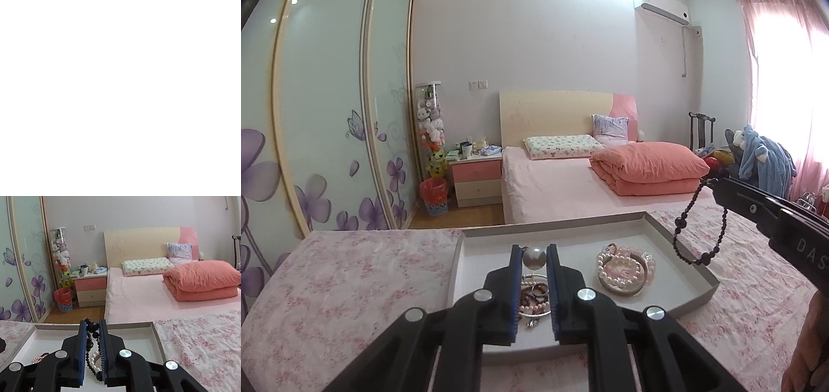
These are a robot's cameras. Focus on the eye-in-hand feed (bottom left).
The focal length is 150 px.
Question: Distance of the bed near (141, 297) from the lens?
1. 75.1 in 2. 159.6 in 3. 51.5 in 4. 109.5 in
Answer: 3

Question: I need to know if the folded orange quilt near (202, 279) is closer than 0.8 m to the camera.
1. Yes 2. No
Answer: 2

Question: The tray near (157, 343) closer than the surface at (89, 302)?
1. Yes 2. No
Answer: 1

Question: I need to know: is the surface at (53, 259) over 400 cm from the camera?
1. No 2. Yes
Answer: 1

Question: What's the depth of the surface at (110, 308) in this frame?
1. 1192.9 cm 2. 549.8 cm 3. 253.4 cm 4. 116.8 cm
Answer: 4

